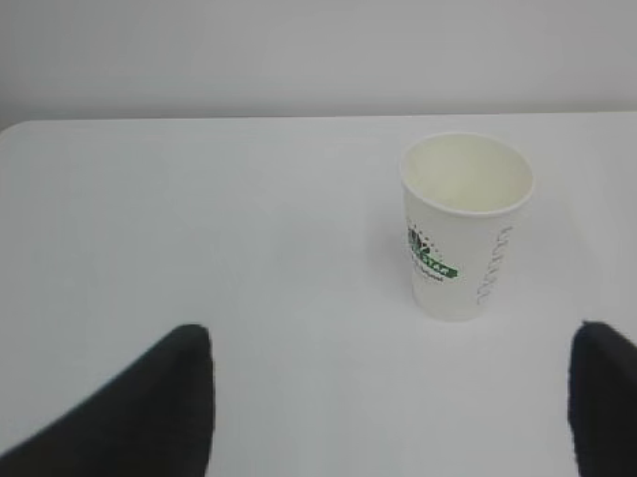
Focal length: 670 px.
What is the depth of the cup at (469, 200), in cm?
47.2
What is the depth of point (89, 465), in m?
0.074
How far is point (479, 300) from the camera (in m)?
0.467
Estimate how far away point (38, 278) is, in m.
0.514
